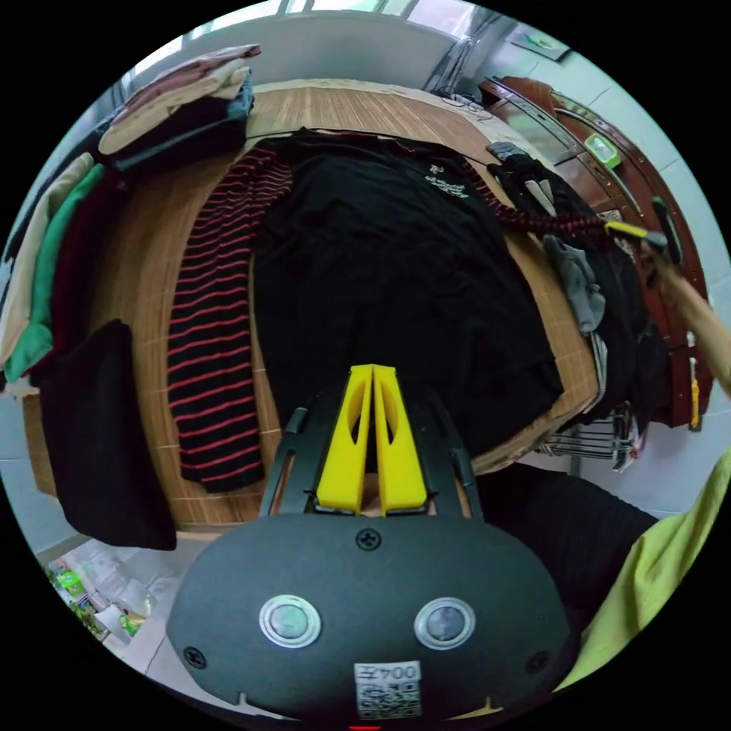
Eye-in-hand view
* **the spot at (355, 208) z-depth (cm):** 34.3
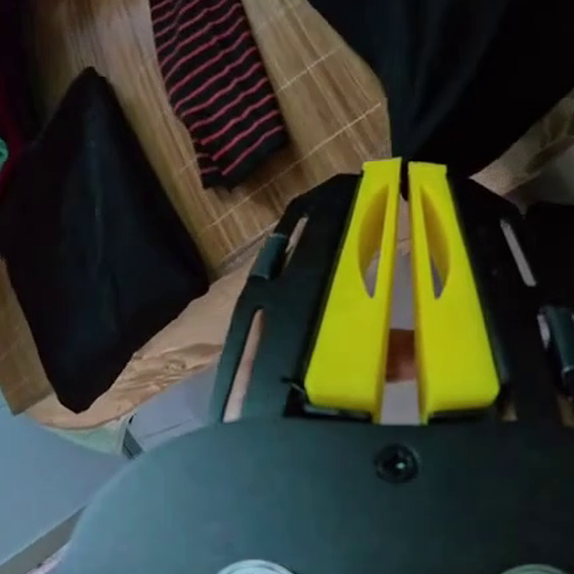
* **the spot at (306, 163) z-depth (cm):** 39.9
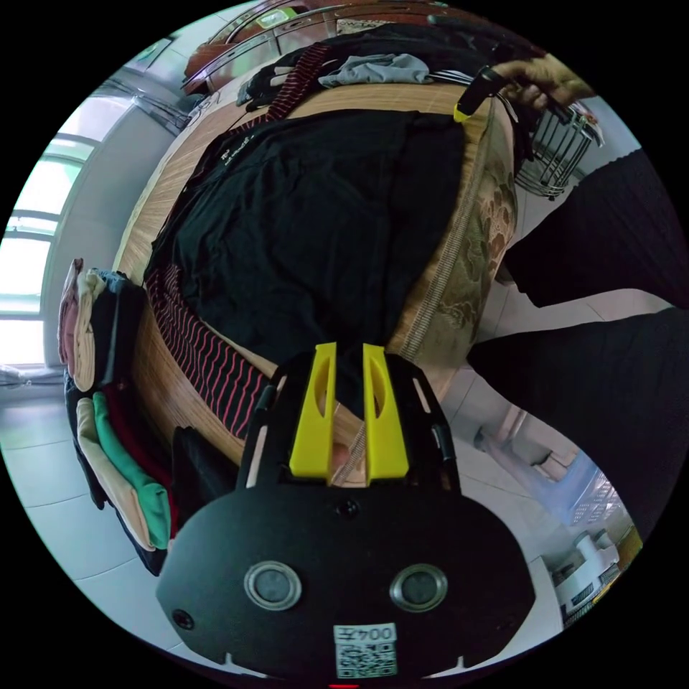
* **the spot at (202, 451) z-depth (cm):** 32.7
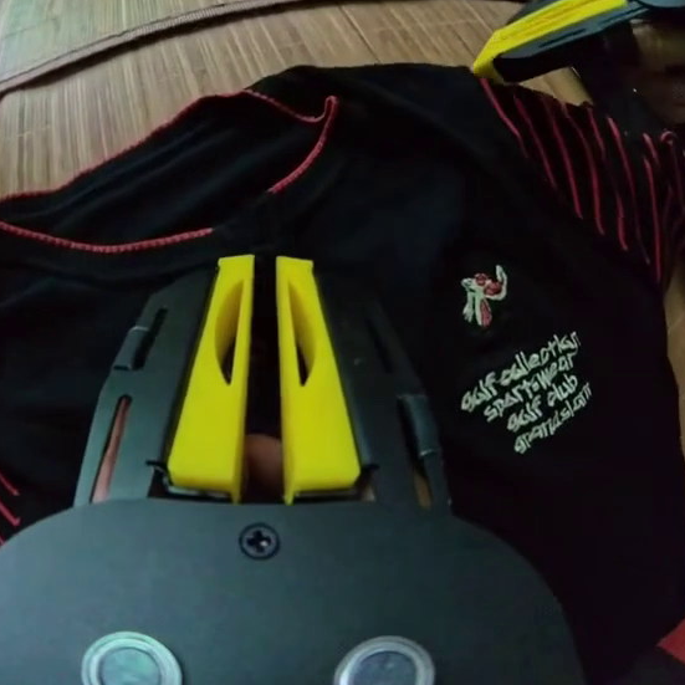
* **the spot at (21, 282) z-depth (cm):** 16.0
